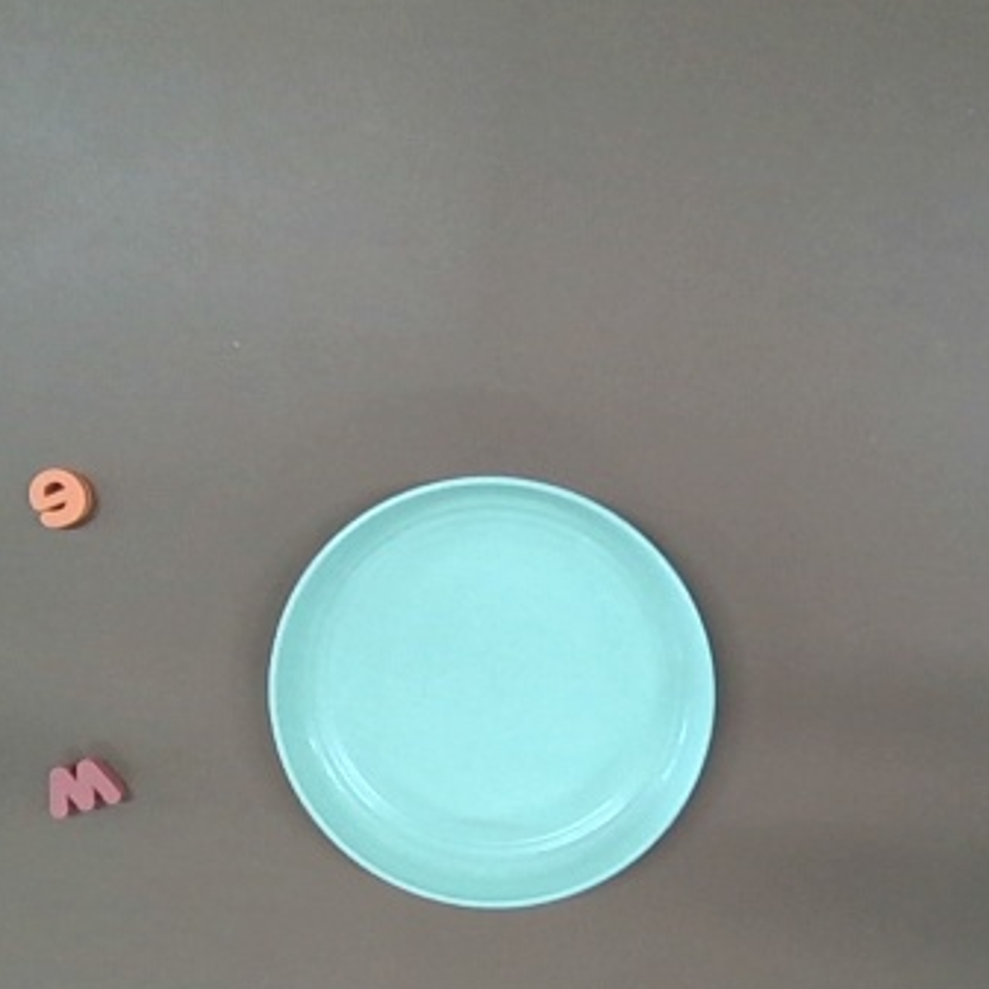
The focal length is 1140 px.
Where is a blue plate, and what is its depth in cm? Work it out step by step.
Position in the image: (493, 687)
Edge pixels: (272, 693), (713, 693)
Apparent size = 713 - 272 = 441 px
Actual size ≈ 19.8 cm
Distance = focal length * actual size / apparent size = 1140 * 19.8 / 441 = 51.2 cm
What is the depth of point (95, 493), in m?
0.518
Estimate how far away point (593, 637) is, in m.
0.519
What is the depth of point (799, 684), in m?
0.528
